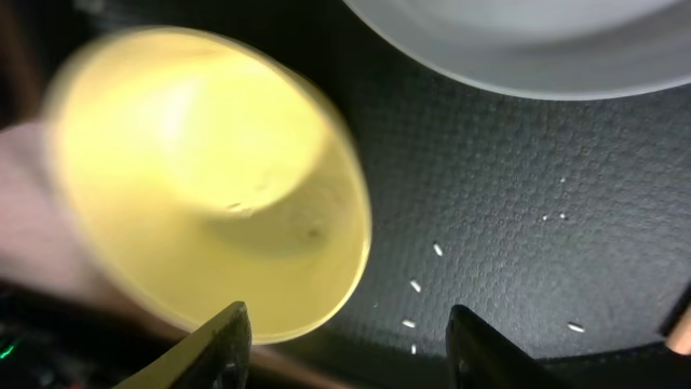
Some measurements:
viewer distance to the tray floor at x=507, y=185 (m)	0.141
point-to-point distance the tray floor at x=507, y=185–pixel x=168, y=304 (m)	0.148
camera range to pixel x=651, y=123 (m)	0.120
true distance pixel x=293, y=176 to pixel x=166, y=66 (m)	0.065
